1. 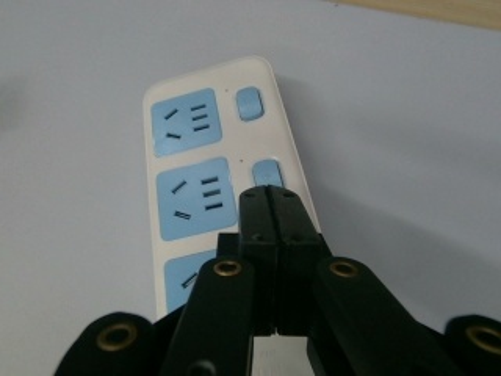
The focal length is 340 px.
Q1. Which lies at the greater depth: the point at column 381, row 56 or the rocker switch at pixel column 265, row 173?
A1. The point at column 381, row 56

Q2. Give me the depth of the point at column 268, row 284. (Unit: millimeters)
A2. 77 mm

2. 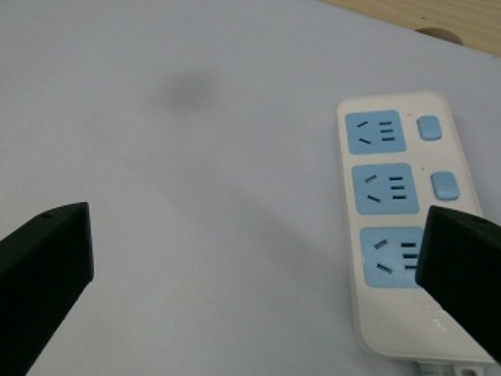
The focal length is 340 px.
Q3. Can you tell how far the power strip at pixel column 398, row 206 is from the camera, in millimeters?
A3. 204 mm

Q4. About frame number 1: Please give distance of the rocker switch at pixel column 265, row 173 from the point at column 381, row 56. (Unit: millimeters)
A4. 108 mm

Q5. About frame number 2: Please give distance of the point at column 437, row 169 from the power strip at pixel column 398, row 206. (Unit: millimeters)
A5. 33 mm

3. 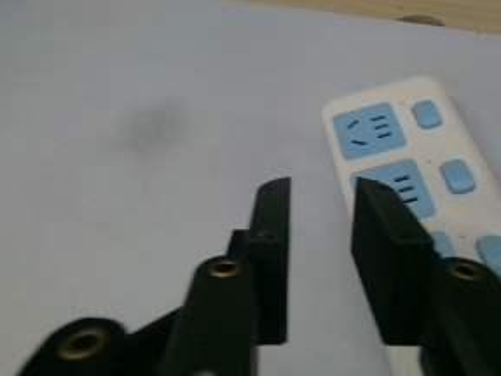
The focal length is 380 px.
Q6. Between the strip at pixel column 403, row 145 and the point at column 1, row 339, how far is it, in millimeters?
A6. 263 mm

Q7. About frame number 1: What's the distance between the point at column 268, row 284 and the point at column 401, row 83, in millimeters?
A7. 155 mm

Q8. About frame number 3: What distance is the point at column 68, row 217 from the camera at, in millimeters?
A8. 280 mm

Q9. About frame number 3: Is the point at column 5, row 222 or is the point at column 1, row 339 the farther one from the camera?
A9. The point at column 5, row 222

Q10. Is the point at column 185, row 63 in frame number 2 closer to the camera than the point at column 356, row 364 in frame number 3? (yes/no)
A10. No

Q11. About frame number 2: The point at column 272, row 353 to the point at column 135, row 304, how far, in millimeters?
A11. 98 mm

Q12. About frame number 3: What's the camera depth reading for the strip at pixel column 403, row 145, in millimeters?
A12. 190 mm

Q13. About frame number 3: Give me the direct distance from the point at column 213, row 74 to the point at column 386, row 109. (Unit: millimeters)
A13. 157 mm

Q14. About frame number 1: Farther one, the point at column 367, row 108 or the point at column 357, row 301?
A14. The point at column 367, row 108

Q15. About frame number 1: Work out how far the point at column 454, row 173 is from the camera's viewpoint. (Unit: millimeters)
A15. 162 mm

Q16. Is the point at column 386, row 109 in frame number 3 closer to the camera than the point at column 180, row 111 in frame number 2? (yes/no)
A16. Yes

